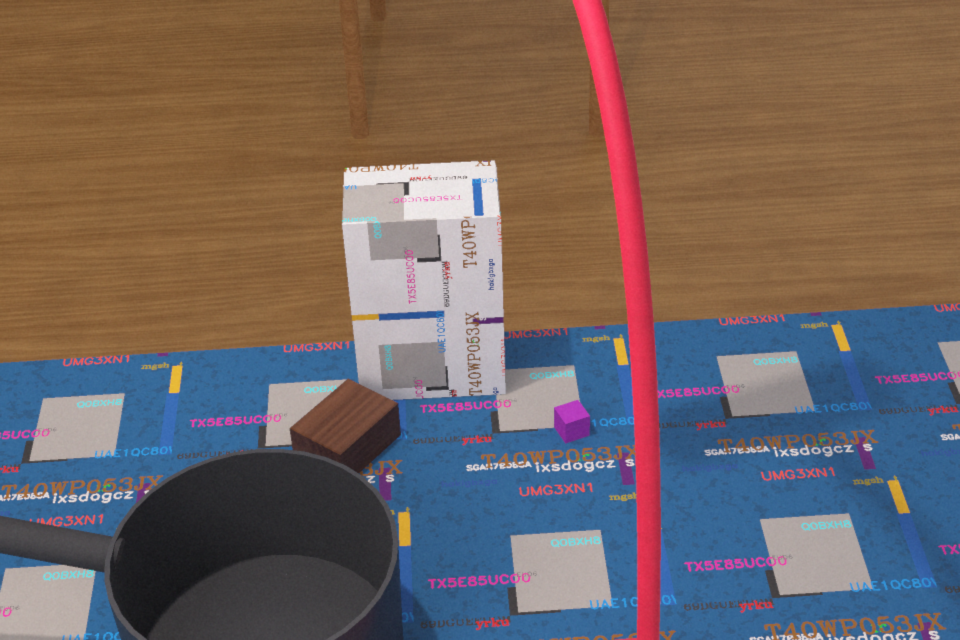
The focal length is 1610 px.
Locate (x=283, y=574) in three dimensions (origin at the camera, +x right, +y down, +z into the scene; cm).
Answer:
(-12.7, 16.5, 104.0)

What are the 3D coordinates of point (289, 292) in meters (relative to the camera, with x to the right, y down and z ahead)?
(-0.269, -0.039, 2.275)

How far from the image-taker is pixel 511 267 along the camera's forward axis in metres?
2.304

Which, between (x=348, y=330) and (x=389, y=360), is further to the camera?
(x=348, y=330)

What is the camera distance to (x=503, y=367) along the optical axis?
115.6 centimetres

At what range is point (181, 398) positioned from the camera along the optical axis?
1180 millimetres

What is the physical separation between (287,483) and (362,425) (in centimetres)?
10.5

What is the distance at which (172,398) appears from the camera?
46.49 inches

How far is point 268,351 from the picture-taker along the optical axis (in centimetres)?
121.8

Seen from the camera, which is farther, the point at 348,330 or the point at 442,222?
the point at 348,330

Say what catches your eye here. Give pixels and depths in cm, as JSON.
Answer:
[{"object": "box", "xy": [426, 278], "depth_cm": 110.1}]

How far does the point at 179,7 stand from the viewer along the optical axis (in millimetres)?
2929

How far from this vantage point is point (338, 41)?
2.816 metres

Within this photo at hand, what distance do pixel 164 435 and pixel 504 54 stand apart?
1.722m

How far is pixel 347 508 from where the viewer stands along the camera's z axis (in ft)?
3.297

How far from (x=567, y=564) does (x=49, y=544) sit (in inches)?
12.87

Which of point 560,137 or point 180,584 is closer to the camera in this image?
point 180,584

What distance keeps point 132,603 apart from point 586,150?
1657 mm
